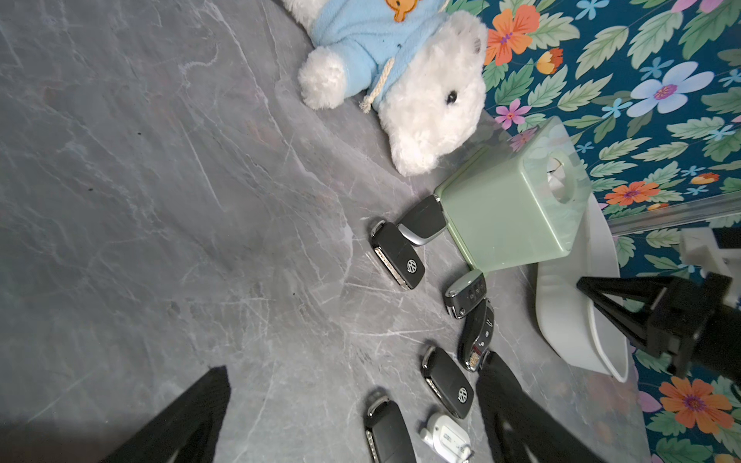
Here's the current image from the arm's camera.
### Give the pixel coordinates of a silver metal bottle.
silver metal bottle not visible

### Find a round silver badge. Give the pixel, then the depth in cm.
x=462, y=395, 24.9 centimeters

